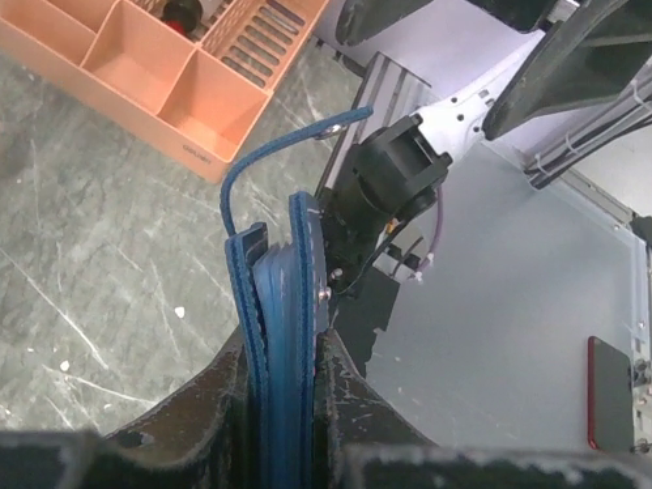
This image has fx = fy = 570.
(1) Which is the more faraway one, point 599,98 or point 292,170?
Solution: point 292,170
(2) Which is the more faraway one, point 651,260 or point 537,84?
Solution: point 651,260
(3) Which is the more faraway one, point 328,67 or point 110,247?
Solution: point 328,67
(4) What's the spatial distance between point 599,98 and point 110,247, in centimetres? Number only.
Solution: 42.7
